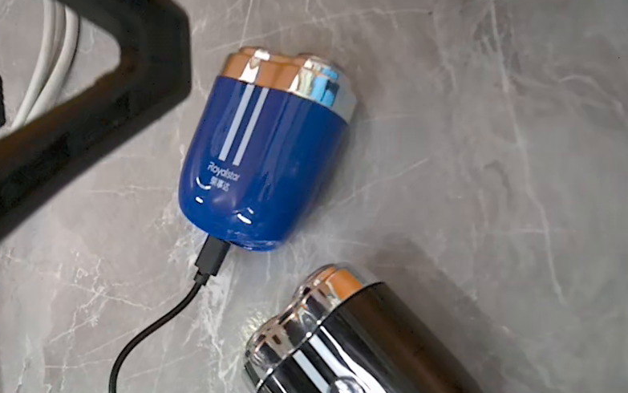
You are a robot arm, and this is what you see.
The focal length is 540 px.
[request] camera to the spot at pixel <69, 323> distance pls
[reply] Approximately 9.9in.
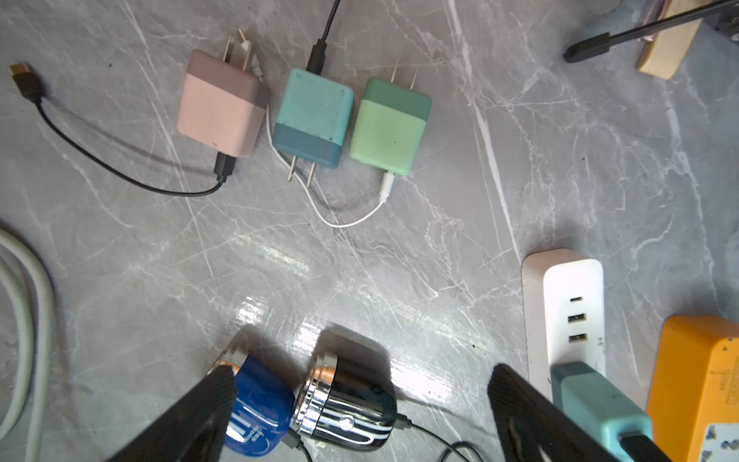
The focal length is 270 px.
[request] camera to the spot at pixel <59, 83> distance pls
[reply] Approximately 6.8in.
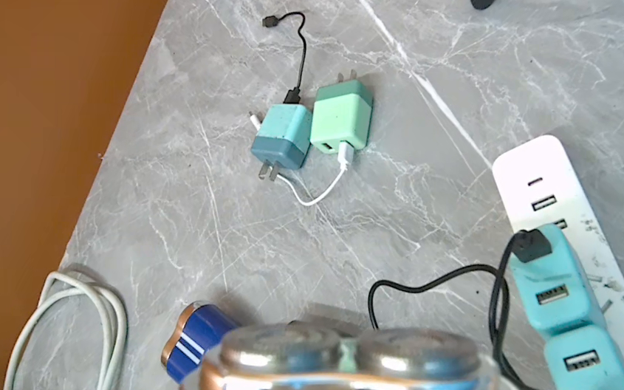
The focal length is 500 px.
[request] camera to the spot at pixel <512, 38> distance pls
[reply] Approximately 13.3in.
